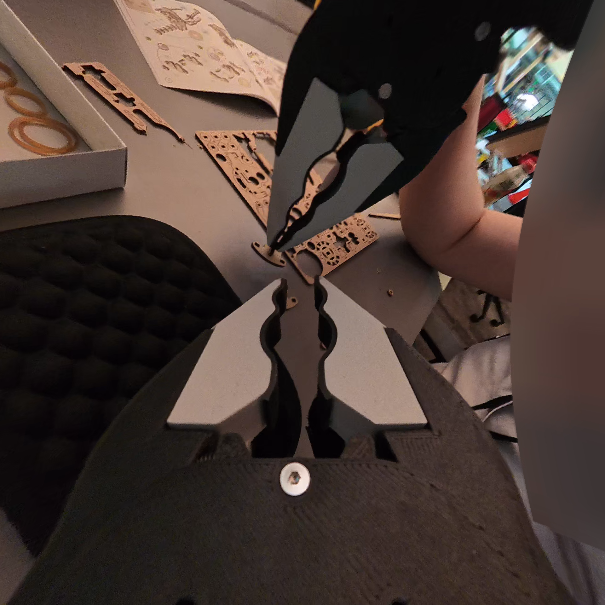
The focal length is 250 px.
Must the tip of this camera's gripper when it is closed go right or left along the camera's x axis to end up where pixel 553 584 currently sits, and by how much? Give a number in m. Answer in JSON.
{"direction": "right", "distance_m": 0.041}

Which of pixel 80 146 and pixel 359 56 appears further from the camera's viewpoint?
pixel 80 146

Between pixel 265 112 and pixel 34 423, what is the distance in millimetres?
379

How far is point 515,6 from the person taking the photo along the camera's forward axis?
99mm

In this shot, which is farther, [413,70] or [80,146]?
[80,146]

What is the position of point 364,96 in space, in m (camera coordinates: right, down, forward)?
(0.035, -0.116, 0.143)

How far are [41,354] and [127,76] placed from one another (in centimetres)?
25.4

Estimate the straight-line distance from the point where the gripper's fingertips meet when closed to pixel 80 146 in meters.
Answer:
0.176

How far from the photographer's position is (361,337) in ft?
0.299

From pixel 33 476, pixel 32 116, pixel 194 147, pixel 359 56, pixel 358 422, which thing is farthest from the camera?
pixel 194 147

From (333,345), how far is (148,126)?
0.815 ft

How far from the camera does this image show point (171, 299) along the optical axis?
0.147m

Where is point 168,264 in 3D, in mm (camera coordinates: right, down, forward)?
(-81, -23, 153)

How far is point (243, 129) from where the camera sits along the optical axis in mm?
288

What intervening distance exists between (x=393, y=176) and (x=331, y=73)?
62mm

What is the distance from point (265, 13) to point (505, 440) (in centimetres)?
76.7

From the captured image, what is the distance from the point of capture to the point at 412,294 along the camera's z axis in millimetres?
341

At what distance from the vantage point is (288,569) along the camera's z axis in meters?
0.040

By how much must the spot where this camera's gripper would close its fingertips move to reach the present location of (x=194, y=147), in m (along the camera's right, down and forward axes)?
(-0.098, -0.128, 0.081)

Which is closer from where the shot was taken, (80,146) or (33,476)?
(33,476)

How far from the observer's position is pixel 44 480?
92mm

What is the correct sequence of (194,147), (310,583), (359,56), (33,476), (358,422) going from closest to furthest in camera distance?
(310,583) → (358,422) → (33,476) → (359,56) → (194,147)

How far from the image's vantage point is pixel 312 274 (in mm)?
248

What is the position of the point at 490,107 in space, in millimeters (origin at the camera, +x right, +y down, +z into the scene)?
(556, -576, 752)

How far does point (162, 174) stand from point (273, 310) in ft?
0.571

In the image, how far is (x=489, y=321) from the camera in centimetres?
225.8

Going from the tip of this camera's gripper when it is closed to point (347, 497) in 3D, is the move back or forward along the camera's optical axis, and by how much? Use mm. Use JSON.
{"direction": "back", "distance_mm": 105}
